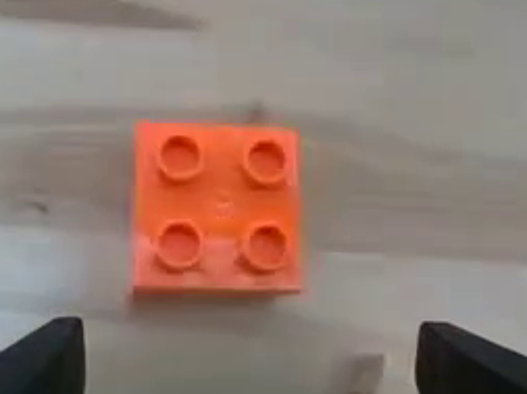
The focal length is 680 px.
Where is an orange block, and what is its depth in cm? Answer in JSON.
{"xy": [219, 213], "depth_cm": 12.7}
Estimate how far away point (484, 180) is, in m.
0.159
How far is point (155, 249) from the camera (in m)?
0.124
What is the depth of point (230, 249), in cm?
12.6
